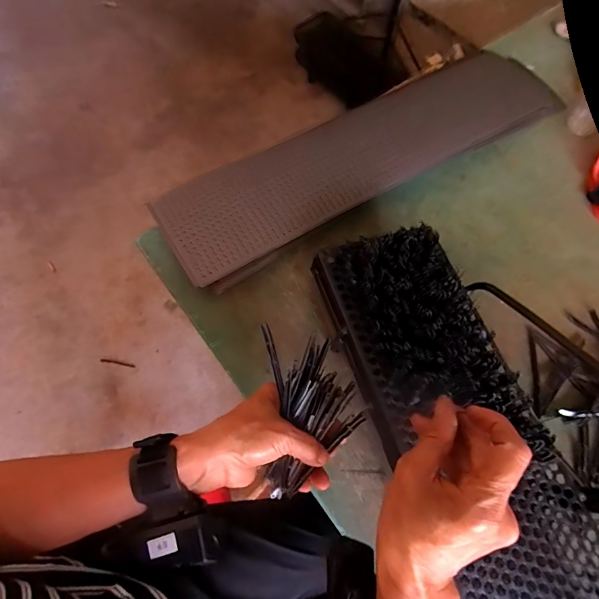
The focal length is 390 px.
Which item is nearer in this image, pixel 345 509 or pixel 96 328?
pixel 345 509

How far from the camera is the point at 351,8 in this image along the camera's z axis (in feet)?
4.897

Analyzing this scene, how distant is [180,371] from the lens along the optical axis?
1041mm

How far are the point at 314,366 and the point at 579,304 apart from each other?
39.9 cm

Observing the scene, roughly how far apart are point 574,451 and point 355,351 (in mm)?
280

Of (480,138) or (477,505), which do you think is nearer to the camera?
(477,505)

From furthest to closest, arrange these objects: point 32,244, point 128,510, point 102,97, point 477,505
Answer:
point 102,97
point 32,244
point 128,510
point 477,505

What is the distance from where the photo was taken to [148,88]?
4.783 ft

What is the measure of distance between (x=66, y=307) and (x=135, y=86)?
86.6cm

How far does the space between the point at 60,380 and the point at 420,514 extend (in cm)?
103.9

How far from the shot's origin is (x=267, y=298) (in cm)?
49.2

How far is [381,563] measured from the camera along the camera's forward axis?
0.245 meters

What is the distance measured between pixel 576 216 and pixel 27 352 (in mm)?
1225

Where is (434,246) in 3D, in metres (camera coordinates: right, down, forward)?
(0.142, -0.056, 0.412)

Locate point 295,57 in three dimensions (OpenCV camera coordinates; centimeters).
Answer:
(-1.4, -89.5, 144.0)

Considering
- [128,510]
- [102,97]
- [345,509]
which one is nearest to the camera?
[128,510]

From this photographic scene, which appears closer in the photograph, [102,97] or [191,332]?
[191,332]

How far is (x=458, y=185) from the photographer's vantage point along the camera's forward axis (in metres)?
0.590

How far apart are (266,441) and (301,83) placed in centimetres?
146.5

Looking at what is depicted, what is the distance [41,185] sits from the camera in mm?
1215

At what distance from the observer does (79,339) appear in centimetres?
103.9

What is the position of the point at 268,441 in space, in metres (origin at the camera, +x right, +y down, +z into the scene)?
(-0.024, 0.108, 0.296)

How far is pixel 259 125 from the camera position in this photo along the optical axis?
4.725ft
